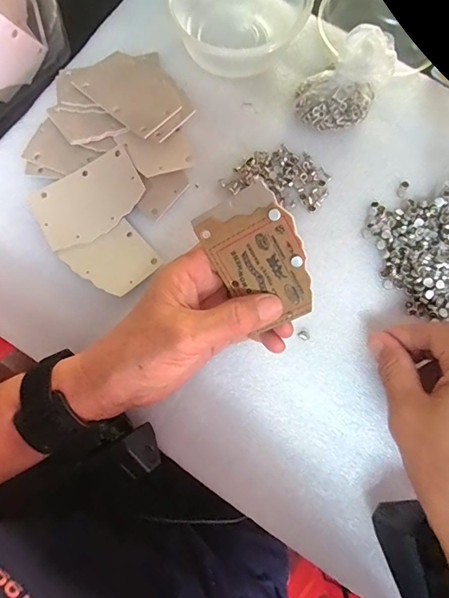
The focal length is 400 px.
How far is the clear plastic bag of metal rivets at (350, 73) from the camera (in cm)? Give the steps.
Opposite edges: (392, 36), (309, 125)
Actual size ≈ 9.4 cm
Size in pixels = √((392 - 309)² + (125 - 36)²) = 122 px
Depth = focal length × actual size / size in pixels = 400 × 9.4 / 122 = 30.8 cm
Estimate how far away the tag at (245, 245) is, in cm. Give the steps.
Opposite edges: (227, 199), (300, 317)
Actual size ≈ 8.5 cm
Size in pixels = √((300 - 227)² + (317 - 199)²) = 139 px
Depth = focal length × actual size / size in pixels = 400 × 8.5 / 139 = 24.5 cm
